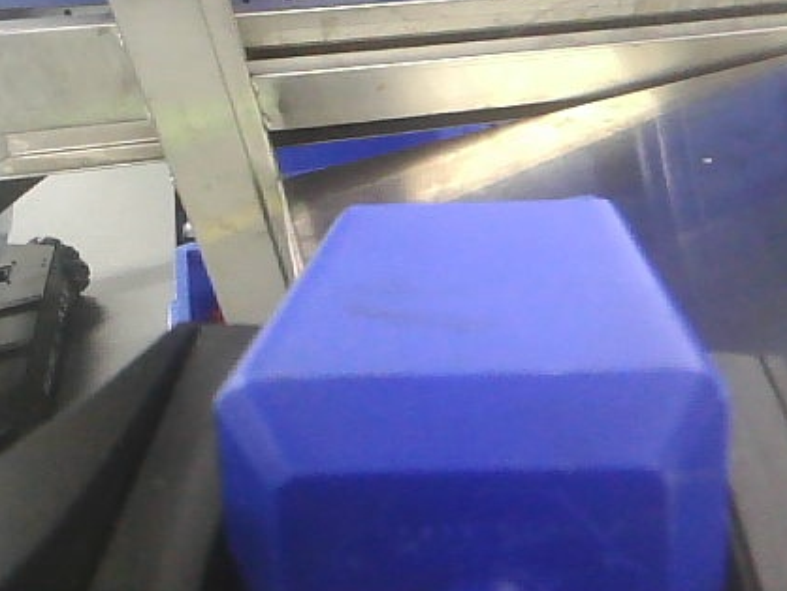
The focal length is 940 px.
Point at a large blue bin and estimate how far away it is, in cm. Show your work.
Pixel: (471, 422)
Edges: (221, 449), (725, 449)
Size in pixels = 725 - 221 = 504 px
Real size ≈ 3.9 cm
Distance from the camera = focal length * real size / size in pixels = 940 * 3.9 / 504 = 7.3 cm
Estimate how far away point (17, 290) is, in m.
1.615
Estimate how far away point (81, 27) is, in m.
0.571
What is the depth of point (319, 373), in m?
0.074
